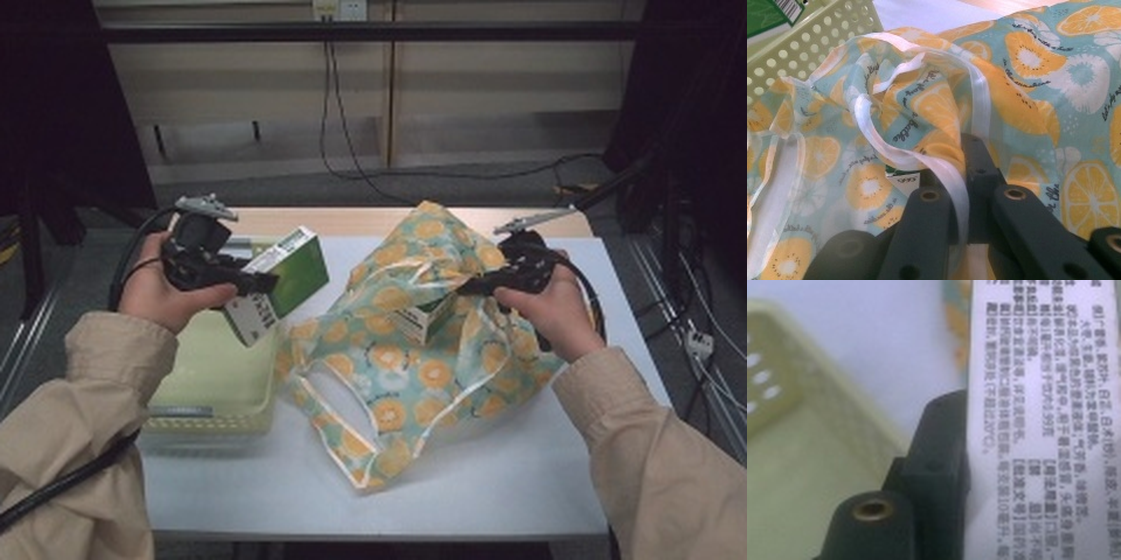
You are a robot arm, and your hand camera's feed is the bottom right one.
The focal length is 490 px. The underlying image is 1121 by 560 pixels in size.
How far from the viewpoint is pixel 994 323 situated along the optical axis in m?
0.081

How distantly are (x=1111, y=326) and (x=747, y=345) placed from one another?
207 millimetres

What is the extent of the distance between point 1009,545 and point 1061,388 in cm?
2.5

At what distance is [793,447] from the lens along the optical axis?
0.949ft

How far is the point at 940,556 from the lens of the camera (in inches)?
2.71

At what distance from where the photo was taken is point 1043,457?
72 mm

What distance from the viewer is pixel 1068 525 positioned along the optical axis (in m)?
0.068

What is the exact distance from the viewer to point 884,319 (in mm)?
332

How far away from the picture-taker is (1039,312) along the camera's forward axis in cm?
8.1

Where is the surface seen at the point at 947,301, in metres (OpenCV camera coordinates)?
(0.010, -0.080, 0.325)

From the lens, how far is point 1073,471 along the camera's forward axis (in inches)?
2.78

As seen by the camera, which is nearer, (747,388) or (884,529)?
(884,529)

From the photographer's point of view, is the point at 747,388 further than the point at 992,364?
Yes

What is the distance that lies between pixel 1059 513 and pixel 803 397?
0.245 metres

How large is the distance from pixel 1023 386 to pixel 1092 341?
14 millimetres

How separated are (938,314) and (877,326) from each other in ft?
0.136

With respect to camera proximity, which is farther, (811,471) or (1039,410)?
(811,471)

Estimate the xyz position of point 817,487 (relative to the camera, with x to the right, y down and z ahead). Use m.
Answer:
(-0.063, 0.037, 0.279)

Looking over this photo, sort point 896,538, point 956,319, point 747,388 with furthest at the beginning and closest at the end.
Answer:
point 956,319
point 747,388
point 896,538

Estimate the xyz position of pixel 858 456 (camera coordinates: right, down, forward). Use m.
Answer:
(-0.041, 0.020, 0.276)

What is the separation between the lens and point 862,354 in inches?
12.60

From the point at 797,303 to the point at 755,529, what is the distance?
15.2cm

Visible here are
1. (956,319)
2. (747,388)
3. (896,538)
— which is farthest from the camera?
(956,319)
